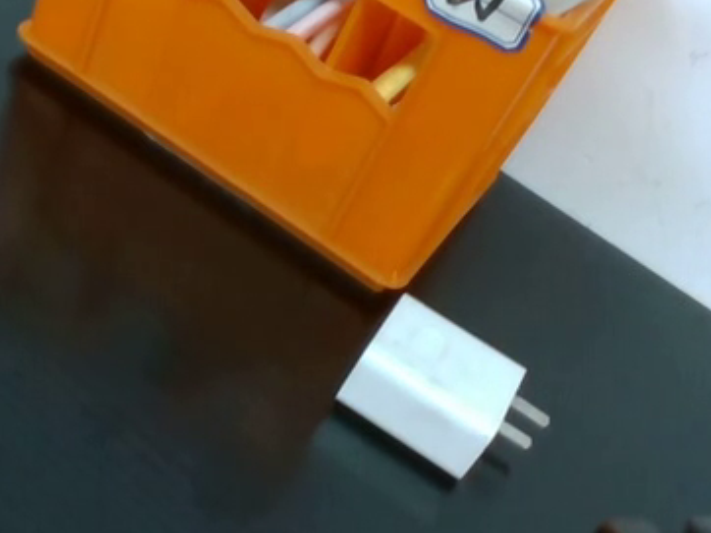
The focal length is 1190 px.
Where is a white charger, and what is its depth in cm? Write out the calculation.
Position in the image: (429, 380)
Endpoints: (415, 451), (485, 344)
Size in the image = √((485 - 415)² + (451 - 344)²) = 128 px
Actual size ≈ 4.7 cm
Depth = focal length · actual size / size in the image = 1190 · 4.7 / 128 = 43.7 cm
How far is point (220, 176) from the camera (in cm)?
48.2
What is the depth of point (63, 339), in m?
0.392
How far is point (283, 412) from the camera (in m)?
0.407
